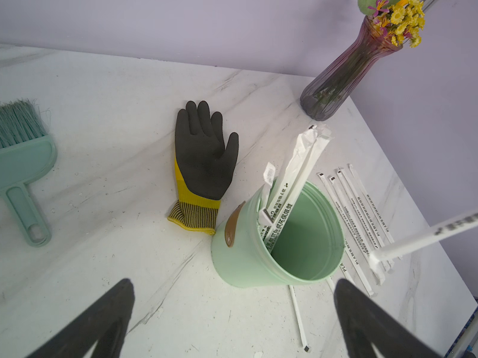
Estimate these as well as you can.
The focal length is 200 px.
Q: Check the distance from my fingertips to the green hand brush at <1, 149>. (Unit: centimetres) Roughly is fine.
A: 35 centimetres.
